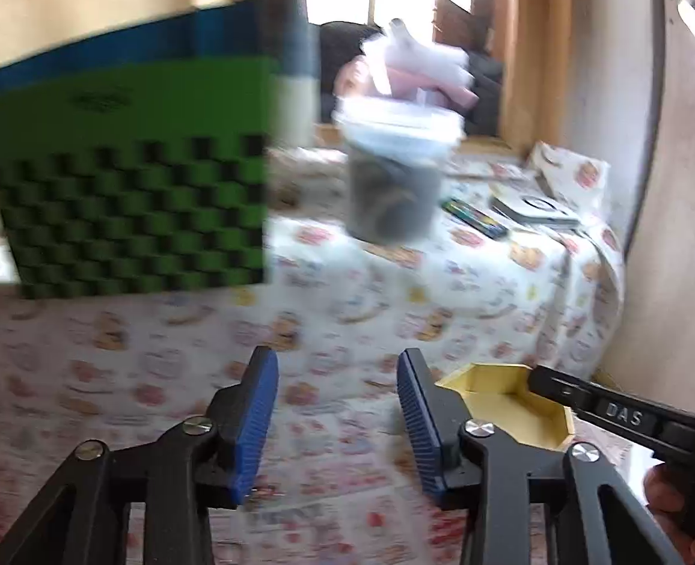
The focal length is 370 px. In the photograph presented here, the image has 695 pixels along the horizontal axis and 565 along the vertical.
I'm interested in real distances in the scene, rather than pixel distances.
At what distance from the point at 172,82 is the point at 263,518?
0.27 m

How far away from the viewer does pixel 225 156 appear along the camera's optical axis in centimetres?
17.3

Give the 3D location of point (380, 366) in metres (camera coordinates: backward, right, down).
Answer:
(-0.323, 0.030, 0.075)

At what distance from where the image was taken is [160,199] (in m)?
0.17

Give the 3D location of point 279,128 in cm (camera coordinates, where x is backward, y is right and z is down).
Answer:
(-23.4, -4.6, -10.5)

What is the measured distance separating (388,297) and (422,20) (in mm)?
892

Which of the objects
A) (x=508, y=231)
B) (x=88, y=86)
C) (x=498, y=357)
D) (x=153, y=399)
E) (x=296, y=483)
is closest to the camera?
(x=88, y=86)

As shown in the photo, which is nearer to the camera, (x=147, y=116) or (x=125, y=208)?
(x=147, y=116)

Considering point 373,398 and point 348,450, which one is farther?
point 373,398

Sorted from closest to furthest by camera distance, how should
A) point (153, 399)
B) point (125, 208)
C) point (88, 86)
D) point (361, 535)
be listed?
point (88, 86) → point (125, 208) → point (361, 535) → point (153, 399)

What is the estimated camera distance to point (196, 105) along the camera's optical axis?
15.4 cm

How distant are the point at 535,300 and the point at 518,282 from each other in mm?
48

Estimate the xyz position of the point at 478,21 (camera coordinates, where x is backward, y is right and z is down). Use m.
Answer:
(-0.795, 0.376, -0.720)

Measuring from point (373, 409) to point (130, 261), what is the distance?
235 millimetres

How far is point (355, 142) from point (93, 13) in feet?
0.78

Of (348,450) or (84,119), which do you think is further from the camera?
(348,450)

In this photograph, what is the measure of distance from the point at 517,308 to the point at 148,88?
0.34m

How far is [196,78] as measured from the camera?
0.480ft

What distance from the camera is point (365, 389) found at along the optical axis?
13.11 inches

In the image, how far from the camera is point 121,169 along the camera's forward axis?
6.21 inches

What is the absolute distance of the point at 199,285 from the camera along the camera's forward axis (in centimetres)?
20.9

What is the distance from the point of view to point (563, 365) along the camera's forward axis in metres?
0.43

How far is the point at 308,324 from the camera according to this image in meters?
0.28
